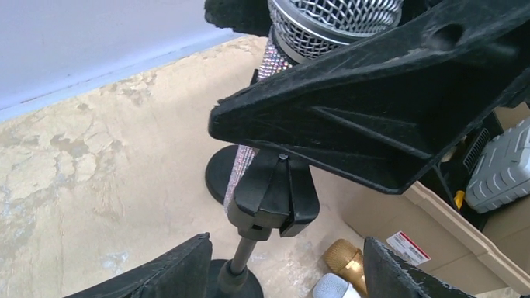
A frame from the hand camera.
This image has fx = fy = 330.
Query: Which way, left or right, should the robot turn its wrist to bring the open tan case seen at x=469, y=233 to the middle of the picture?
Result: right
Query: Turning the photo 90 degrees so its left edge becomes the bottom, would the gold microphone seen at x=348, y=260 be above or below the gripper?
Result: above
